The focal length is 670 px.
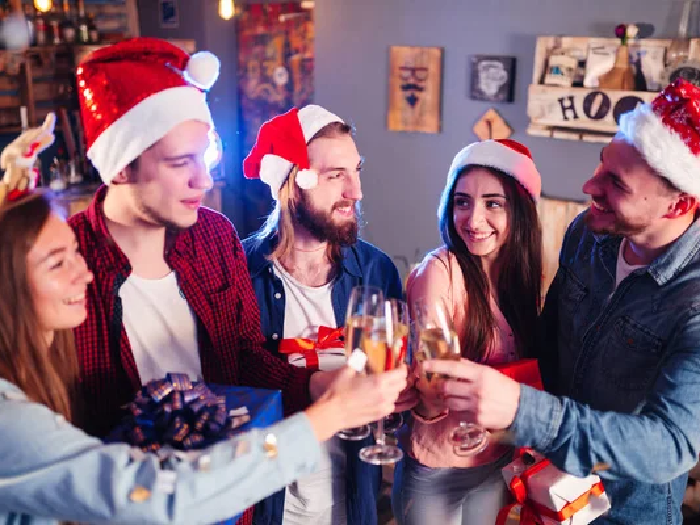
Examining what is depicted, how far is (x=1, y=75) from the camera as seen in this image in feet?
15.7

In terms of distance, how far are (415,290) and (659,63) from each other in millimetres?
2325

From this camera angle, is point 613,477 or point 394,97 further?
point 394,97

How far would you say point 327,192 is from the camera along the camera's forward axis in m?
2.14

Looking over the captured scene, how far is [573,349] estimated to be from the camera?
1.79 metres

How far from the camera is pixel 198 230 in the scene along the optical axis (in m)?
1.72

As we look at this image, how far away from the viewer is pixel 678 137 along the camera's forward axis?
5.20 feet

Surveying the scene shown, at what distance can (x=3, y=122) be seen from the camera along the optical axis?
4851 millimetres

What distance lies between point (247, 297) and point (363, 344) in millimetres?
481

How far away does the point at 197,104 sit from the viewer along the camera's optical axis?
1.54 m

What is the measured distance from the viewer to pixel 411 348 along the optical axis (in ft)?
5.25

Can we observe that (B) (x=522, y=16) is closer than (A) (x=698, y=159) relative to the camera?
No

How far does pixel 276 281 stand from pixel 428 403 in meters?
0.62

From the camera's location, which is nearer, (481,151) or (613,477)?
(613,477)

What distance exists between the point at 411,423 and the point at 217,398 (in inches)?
33.4

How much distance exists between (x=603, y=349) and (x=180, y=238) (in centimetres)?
108

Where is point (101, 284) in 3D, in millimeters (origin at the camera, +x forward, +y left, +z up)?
(1504, 557, -49)

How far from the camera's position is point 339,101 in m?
4.73

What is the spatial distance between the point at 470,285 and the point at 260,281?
0.64 meters

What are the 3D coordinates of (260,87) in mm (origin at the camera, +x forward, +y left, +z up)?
(6328, 842, 1653)

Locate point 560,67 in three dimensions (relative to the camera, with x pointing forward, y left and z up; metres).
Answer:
(3.72, -1.16, 1.08)

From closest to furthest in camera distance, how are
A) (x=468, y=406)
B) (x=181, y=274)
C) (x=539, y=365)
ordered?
(x=468, y=406)
(x=181, y=274)
(x=539, y=365)

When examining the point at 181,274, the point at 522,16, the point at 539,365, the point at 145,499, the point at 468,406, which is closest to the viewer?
the point at 145,499
